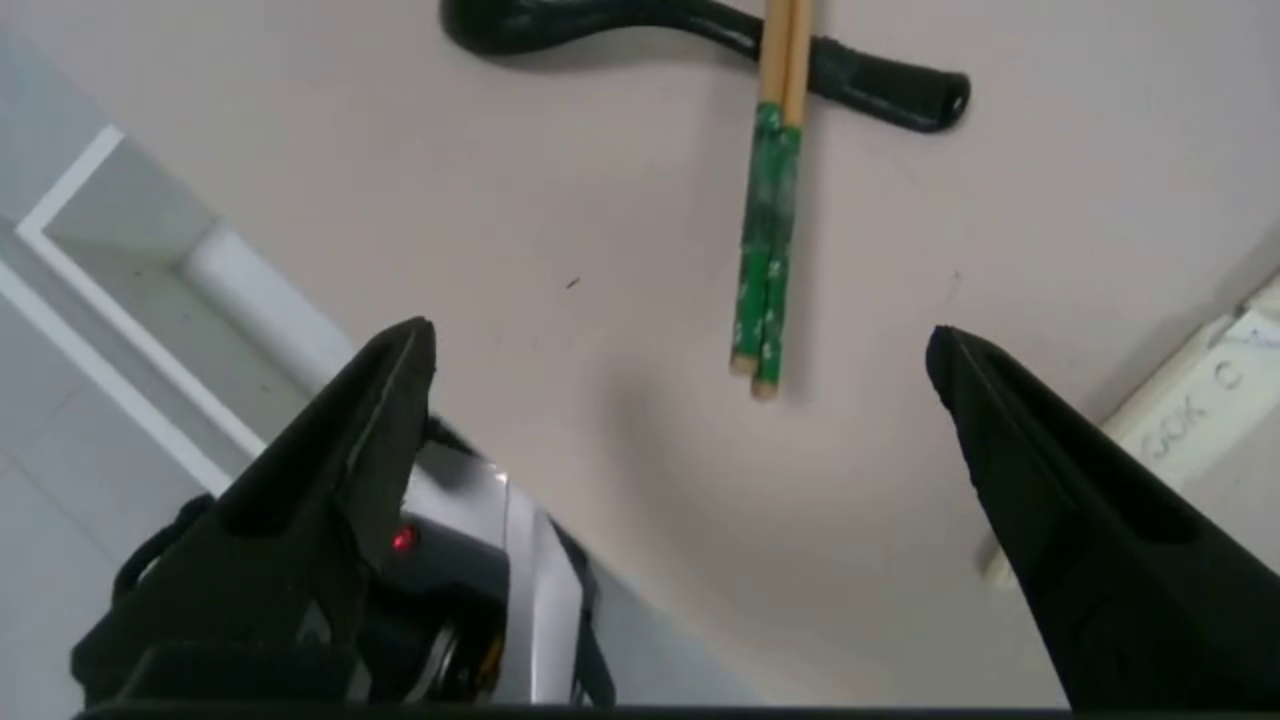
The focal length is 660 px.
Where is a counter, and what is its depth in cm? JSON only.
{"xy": [401, 181], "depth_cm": 22.0}
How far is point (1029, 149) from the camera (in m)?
0.20
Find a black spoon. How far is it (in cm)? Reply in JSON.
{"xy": [893, 89], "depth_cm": 20.0}
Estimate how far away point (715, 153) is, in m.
0.21
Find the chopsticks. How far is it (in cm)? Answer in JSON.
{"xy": [771, 201], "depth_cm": 17.9}
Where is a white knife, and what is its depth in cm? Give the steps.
Location: (1211, 381)
Endpoints: (1185, 346), (1258, 423)
Apparent size = sqrt((1258 - 1185)**2 + (423 - 346)**2) = 106 px
Real size ~ 2.9 cm
Distance from the camera = focal length * real size / apparent size = 660 * 2.9 / 106 = 18.1 cm
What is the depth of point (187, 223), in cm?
63.9
